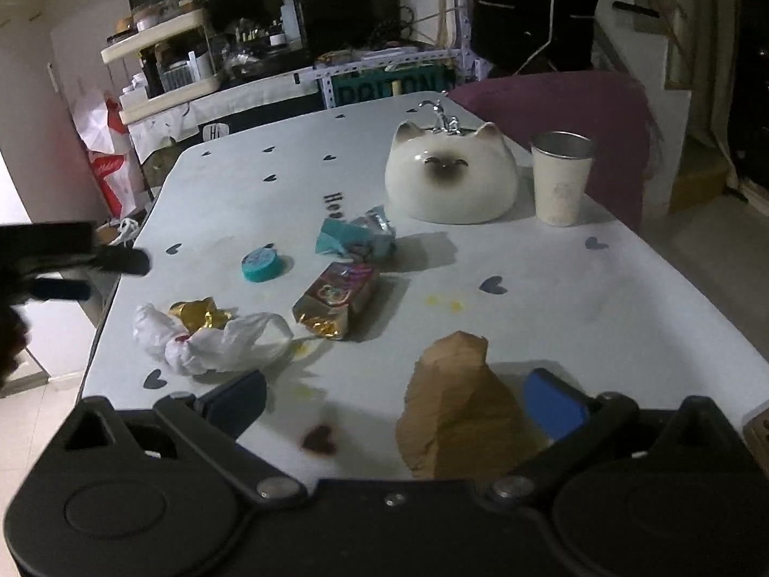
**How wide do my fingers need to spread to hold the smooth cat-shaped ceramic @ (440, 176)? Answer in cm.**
Approximately 11.1 centimeters.

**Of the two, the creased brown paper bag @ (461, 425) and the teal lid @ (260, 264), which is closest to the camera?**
That's the creased brown paper bag.

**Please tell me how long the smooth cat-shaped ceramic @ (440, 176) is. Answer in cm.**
About 17.0 centimeters, I think.

